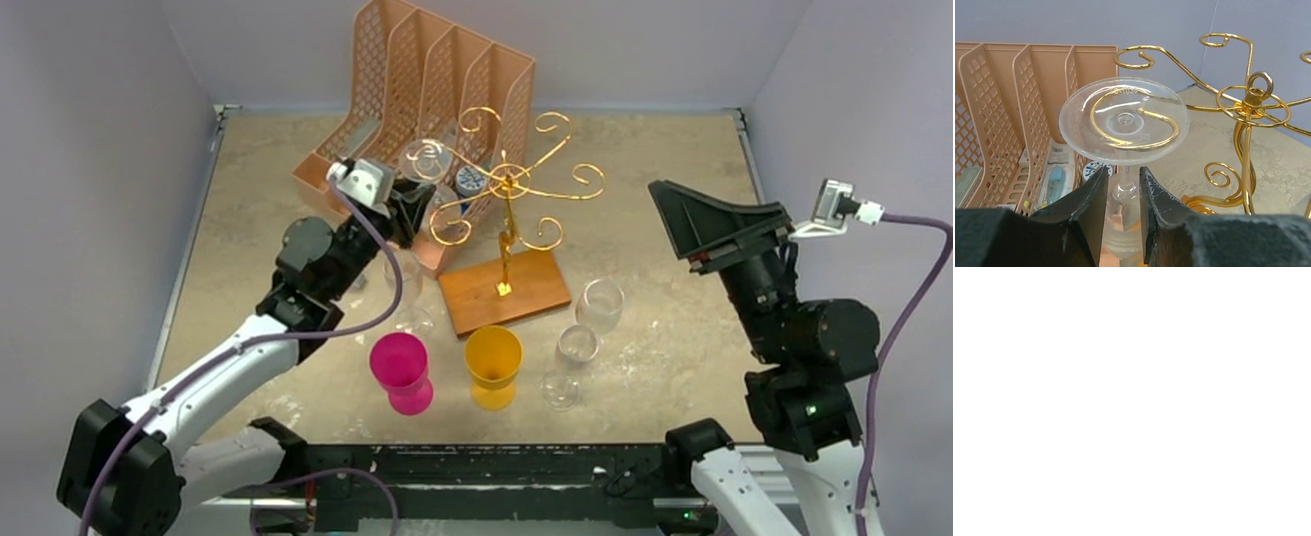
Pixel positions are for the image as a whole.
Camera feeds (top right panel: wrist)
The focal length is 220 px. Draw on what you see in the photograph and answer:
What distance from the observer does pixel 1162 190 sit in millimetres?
101

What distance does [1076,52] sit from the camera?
397 mm

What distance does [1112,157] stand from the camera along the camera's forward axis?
9.7cm

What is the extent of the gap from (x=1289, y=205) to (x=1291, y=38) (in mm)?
458

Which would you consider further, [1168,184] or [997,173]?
[1168,184]

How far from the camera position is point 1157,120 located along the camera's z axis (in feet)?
0.39

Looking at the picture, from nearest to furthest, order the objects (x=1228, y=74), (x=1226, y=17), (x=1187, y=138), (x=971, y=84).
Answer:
(x=971, y=84)
(x=1187, y=138)
(x=1226, y=17)
(x=1228, y=74)

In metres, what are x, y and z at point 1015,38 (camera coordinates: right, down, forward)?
(-0.254, -0.205, 0.454)

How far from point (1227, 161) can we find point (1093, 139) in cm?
53.3

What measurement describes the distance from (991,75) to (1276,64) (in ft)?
2.48

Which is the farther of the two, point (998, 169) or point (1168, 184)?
point (1168, 184)

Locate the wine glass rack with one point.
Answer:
(1250, 100)

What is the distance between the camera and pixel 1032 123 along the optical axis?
407mm

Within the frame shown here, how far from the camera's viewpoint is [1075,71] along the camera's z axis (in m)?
0.41

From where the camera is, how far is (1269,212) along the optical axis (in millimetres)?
455

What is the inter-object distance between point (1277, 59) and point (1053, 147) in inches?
27.21

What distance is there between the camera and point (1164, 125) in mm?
115

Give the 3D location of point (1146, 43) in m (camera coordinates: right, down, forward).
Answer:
(0.033, -0.281, 0.662)
